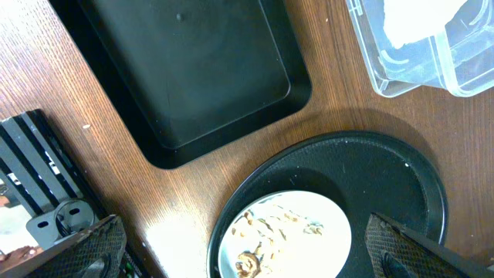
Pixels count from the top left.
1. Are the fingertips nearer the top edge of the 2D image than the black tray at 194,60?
No.
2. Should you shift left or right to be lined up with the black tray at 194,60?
My answer: left.
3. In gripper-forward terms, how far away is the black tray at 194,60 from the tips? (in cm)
Around 21.4 cm forward.
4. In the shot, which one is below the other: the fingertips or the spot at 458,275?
The spot at 458,275 appears below the fingertips in the shot.
